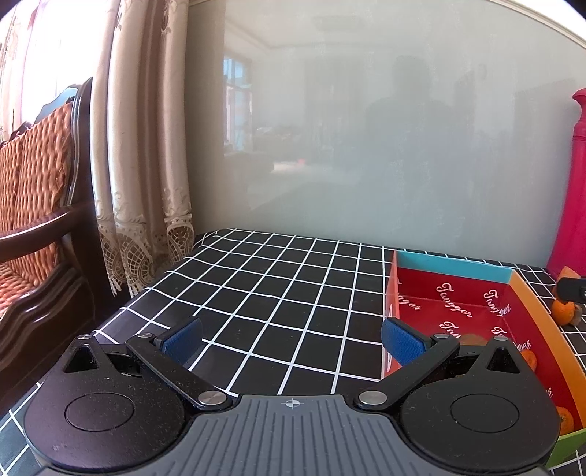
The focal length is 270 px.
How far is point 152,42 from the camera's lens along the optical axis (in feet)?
1.22

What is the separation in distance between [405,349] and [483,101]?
1.620 feet

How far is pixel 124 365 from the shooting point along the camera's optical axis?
78 mm

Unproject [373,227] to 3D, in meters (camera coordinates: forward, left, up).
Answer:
(0.500, -0.150, 0.047)

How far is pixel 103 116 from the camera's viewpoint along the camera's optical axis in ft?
1.24

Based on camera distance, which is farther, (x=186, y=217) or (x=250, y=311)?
(x=186, y=217)

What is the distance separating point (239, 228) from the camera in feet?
1.90

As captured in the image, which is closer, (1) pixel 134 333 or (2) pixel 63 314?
(1) pixel 134 333

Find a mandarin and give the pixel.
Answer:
(562, 311)

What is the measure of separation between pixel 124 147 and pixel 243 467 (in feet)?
1.74

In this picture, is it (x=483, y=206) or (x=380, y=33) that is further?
(x=483, y=206)

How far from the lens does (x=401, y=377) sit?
69 mm

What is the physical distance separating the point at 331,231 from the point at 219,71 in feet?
1.34

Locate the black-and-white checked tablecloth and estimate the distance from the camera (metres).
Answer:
[274,293], 0.322 metres

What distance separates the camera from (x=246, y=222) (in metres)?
0.57

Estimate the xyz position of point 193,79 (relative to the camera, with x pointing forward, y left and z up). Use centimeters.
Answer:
(47.7, 21.5, 37.5)

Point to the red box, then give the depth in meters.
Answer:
[458, 293], 0.293 meters

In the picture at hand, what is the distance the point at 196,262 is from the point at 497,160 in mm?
551

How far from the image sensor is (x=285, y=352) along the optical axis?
0.23 m

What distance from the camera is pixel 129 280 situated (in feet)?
1.61
